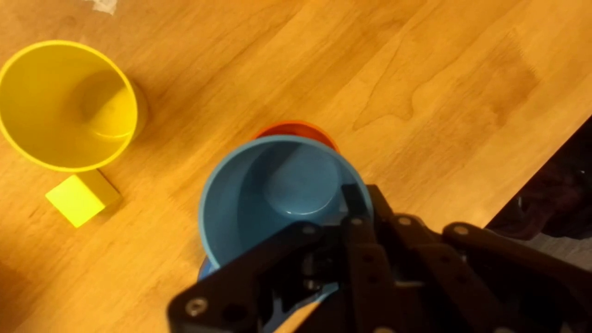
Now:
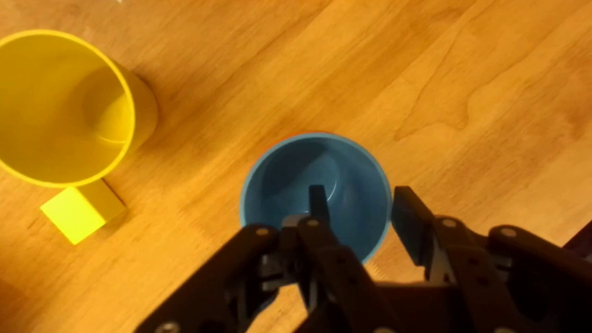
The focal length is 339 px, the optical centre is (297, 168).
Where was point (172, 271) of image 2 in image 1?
[163, 250]
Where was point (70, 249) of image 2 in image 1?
[70, 235]
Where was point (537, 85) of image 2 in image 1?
[467, 82]
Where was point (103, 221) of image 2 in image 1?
[102, 205]
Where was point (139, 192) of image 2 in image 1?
[132, 181]
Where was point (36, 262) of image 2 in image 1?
[37, 248]
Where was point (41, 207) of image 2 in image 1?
[46, 194]
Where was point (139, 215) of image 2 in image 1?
[132, 201]
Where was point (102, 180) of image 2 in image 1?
[99, 171]
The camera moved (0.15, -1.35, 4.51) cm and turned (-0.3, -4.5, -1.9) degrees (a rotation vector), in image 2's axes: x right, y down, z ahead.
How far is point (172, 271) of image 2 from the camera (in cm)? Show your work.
Same point in image 1: (163, 250)
Lens distortion: small
Without the rotation = (163, 250) rotated by (0.3, 4.5, 1.9) degrees = (191, 242)
Shift in y = 242 - 271 = -29 px
Pixels from centre = 242 - 168 = 74 px
Depth = (focal length * move down - pixels from centre * move ahead) / shift = (339 * (-1.35) - 74 * 4.51) / (-29) = (-457.65 - 333.74) / (-29) = -791.39 / (-29) = 27.3 cm
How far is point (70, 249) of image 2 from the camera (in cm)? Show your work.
Same point in image 1: (70, 235)
Lens distortion: small
Without the rotation = (70, 235) rotated by (0.3, 4.5, 1.9) degrees = (105, 223)
Shift in x = 105 - 70 = 35 px
Pixels from centre = 105 - 297 = -192 px
Depth = (focal length * move right - pixels from centre * move ahead) / shift = (339 * 0.15 - (-192) * 4.51) / 35 = (50.85 - (-865.92)) / 35 = 916.77 / 35 = 26.2 cm
